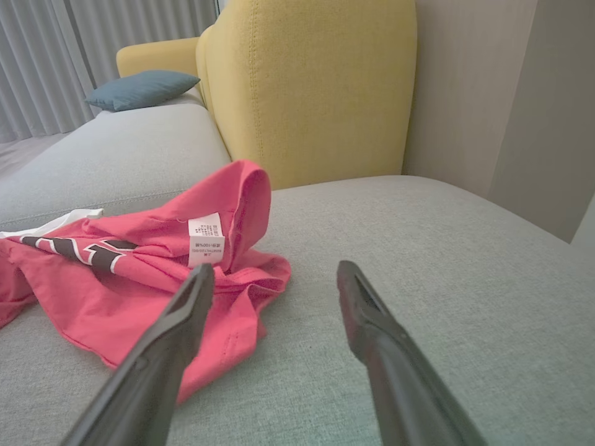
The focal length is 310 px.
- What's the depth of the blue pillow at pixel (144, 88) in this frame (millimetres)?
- The blue pillow at pixel (144, 88) sits about 1484 millimetres away.
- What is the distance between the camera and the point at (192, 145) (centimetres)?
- Roughly 78.2 centimetres.
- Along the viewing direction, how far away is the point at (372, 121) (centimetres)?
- It's roughly 55.7 centimetres from the lens.
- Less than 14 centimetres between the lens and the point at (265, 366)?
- no
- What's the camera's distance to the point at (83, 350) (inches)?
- It's about 7.4 inches away.
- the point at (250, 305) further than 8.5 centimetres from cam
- yes
